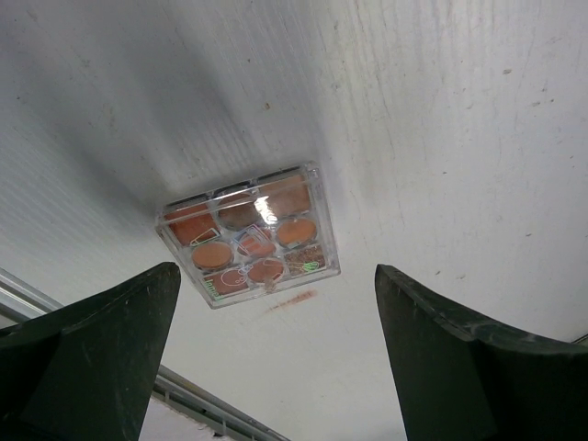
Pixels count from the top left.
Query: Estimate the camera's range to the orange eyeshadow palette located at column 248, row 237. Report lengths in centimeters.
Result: Maybe 15.9 centimeters.
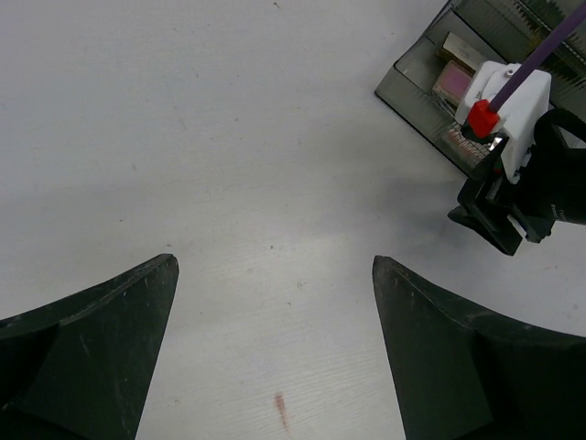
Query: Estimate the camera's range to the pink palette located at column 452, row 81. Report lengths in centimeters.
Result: Maybe 41.9 centimeters.
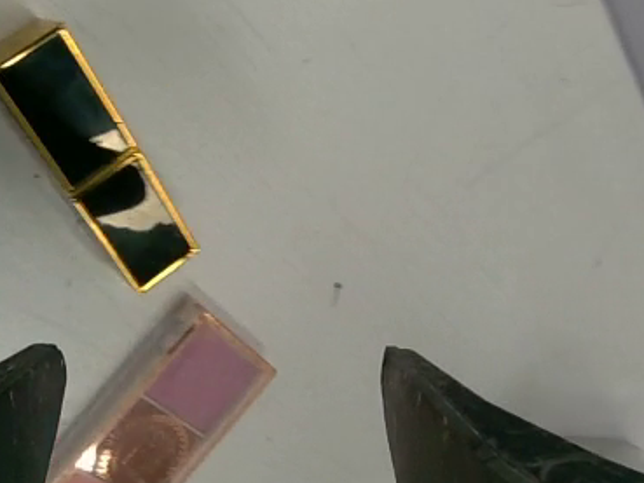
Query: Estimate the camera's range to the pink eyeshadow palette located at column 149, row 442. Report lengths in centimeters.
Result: Maybe 23.1 centimeters.
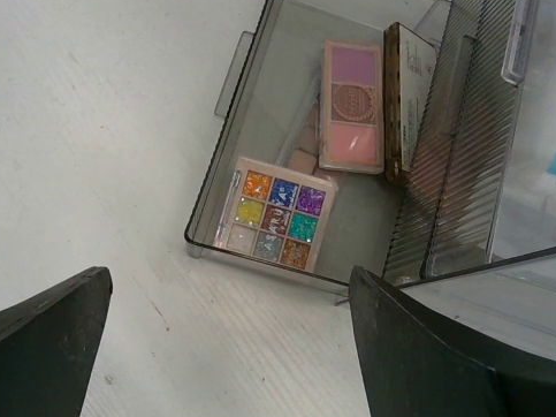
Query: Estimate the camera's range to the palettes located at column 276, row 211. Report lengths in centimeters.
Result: Maybe 30.9 centimeters.
